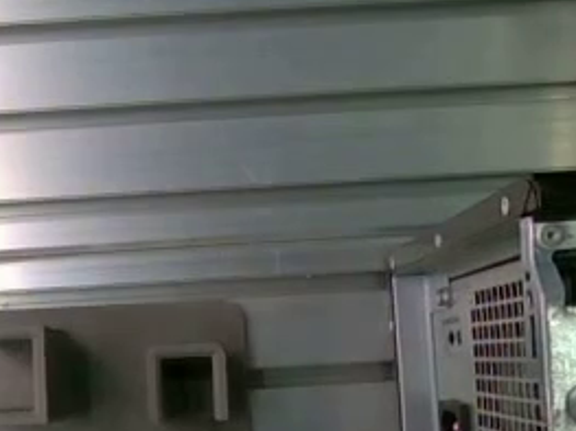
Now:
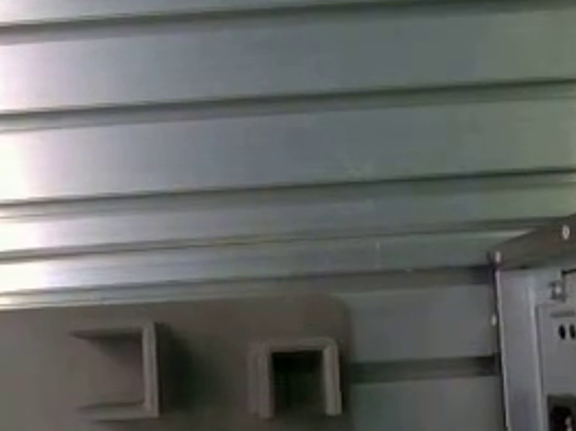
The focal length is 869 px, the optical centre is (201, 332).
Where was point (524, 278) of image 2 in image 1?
[420, 284]
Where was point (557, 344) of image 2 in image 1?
[447, 350]
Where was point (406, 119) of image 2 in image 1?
[307, 126]
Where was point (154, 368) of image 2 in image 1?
[43, 375]
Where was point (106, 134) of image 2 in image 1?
[8, 140]
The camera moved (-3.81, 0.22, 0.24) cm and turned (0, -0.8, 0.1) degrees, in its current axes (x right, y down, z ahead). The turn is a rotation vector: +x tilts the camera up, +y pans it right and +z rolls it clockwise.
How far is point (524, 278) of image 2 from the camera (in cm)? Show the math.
In image 1: (420, 284)
Lens distortion: small
Corrected for the turn = (420, 284) rotated by (0, 0.8, -0.1) degrees = (433, 283)
Shift in x = 433 - 524 = -91 px
Pixels from centre = 433 - 201 = 232 px
Depth = (focal length * move right - pixels from centre * move ahead) / shift = (869 * (-3.81) - 232 * 0.24) / (-91) = (-3310.89 - 55.68) / (-91) = -3366.57 / (-91) = 37.0 cm
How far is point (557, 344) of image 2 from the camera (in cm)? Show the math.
In image 1: (447, 350)
Lens distortion: small
Corrected for the turn = (447, 350) rotated by (0, 0.8, -0.1) degrees = (460, 350)
Shift in x = 460 - 557 = -97 px
Pixels from centre = 460 - 201 = 259 px
Depth = (focal length * move right - pixels from centre * move ahead) / shift = (869 * (-3.81) - 259 * 0.24) / (-97) = (-3310.89 - 62.16) / (-97) = -3373.05 / (-97) = 34.8 cm
